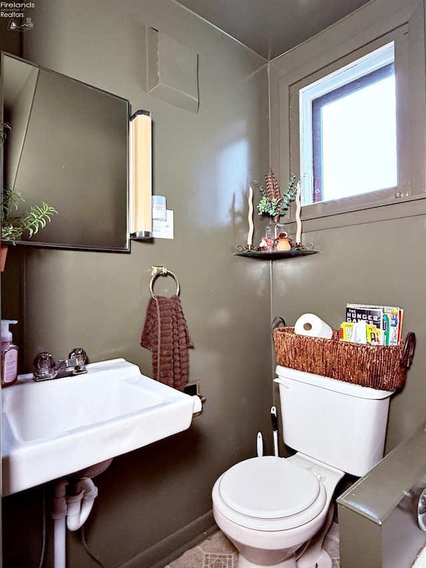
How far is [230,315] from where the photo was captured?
169 cm

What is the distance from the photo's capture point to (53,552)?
1119mm

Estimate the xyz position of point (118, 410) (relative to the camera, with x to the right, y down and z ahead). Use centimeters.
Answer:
(-32, 43, 112)

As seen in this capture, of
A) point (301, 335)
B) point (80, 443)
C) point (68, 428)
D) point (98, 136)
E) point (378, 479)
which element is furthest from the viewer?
point (301, 335)

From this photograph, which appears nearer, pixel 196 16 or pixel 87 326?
pixel 87 326

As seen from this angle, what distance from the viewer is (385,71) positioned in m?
1.51

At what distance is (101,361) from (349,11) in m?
1.91

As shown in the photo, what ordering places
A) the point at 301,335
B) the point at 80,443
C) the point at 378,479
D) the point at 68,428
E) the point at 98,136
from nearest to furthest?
the point at 80,443 → the point at 378,479 → the point at 68,428 → the point at 98,136 → the point at 301,335

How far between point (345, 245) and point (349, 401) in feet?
2.30

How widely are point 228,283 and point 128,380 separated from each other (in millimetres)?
737

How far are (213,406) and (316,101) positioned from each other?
5.47ft

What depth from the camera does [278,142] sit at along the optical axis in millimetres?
1852

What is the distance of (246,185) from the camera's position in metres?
1.78

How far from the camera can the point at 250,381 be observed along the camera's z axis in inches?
69.7

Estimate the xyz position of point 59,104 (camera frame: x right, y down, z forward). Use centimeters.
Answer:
(-54, -63, 117)

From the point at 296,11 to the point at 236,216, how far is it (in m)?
0.96

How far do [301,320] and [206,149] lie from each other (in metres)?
0.93

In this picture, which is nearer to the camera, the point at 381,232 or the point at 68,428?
the point at 68,428

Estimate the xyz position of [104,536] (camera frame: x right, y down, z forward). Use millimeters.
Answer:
(-403, 936, 1231)

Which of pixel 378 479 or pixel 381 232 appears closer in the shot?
pixel 378 479

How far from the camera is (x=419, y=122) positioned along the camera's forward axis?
1349mm

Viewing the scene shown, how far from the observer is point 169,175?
1459mm

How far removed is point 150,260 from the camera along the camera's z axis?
1398mm
